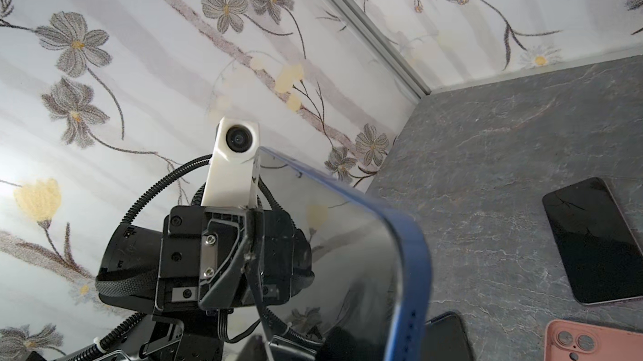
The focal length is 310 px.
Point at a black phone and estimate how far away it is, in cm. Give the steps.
Position in the image: (608, 273)
Edge pixels: (577, 183), (618, 300)
Apparent size = sqrt((618 - 577)**2 + (300 - 183)**2) = 124 px
Actual size ~ 14.1 cm
Distance from the camera = focal length * actual size / apparent size = 310 * 14.1 / 124 = 35.2 cm
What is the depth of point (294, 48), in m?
0.751
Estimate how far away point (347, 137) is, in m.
0.830
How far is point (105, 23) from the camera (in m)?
0.603
